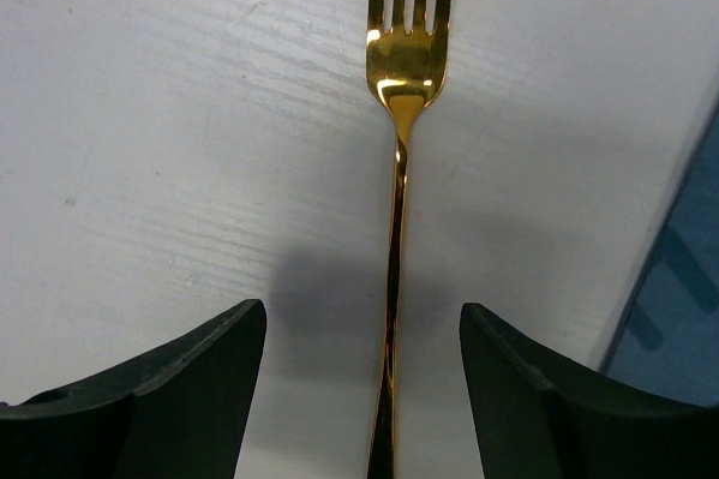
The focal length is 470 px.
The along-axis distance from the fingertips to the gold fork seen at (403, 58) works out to 5.1cm.
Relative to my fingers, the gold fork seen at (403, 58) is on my right.
